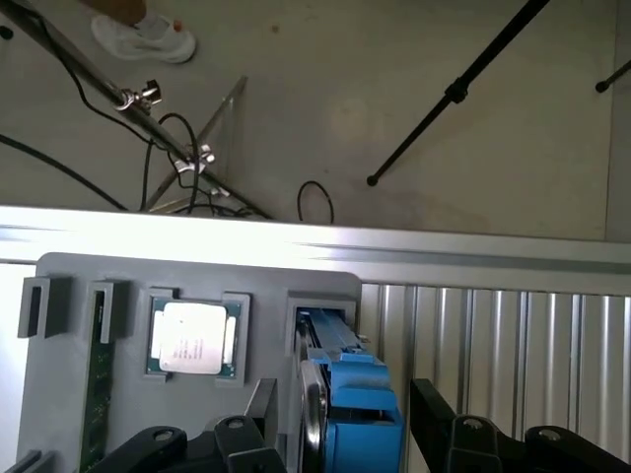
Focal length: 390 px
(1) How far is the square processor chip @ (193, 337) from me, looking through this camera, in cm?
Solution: 23.4
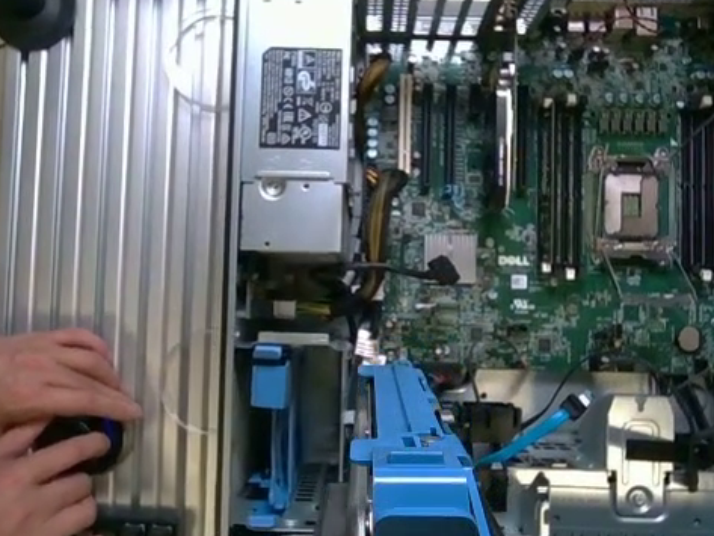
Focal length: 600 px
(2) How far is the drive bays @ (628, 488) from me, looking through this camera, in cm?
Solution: 42.1
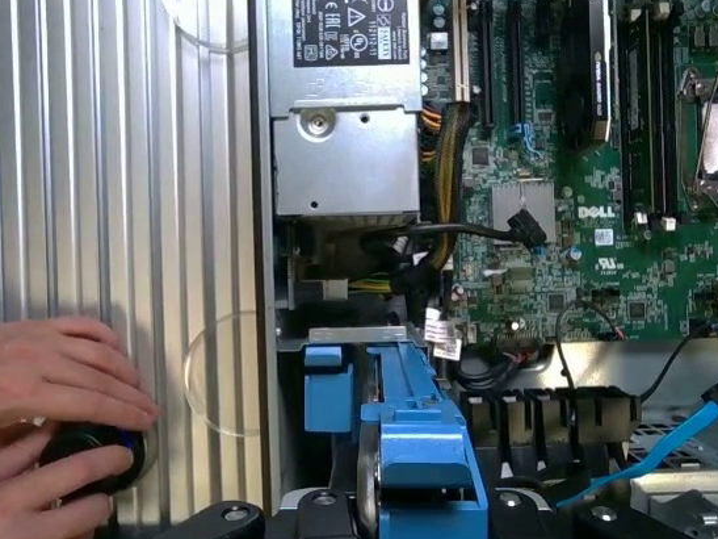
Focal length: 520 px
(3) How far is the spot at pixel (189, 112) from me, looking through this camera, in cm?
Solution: 39.7
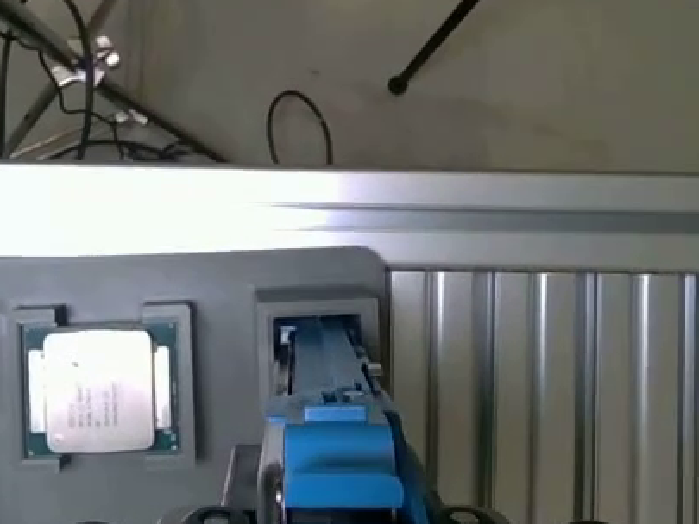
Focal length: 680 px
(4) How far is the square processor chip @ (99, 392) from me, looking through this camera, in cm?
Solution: 22.8
